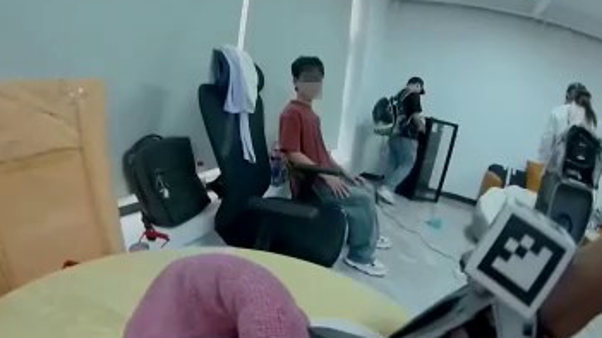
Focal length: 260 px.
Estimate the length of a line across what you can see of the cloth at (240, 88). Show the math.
Physical size ≈ 43.2 cm
Edge pixels: (239, 50), (242, 149)
Size in pixels = √((242 - 239)² + (149 - 50)²) = 99 px
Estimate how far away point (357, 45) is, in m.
2.530
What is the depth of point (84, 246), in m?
0.718
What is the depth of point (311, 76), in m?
1.469
